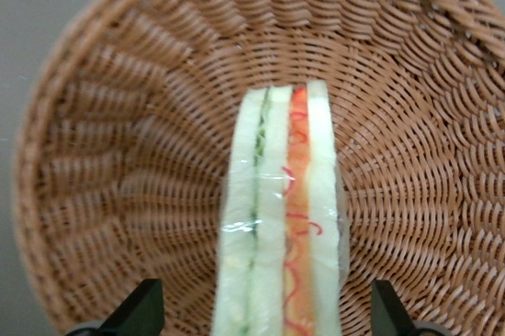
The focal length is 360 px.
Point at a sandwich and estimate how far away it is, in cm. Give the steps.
Pixel: (281, 214)
Edges: (219, 231), (347, 237)
Size in pixels = sqrt((347 - 219)^2 + (237 - 231)^2) = 128 px
Real size ≈ 5.4 cm
Depth = focal length * real size / size in pixels = 360 * 5.4 / 128 = 15.2 cm
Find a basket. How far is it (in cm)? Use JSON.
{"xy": [449, 129], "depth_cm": 21.7}
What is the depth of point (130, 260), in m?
0.233
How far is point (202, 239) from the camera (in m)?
0.232
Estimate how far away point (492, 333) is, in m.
0.200
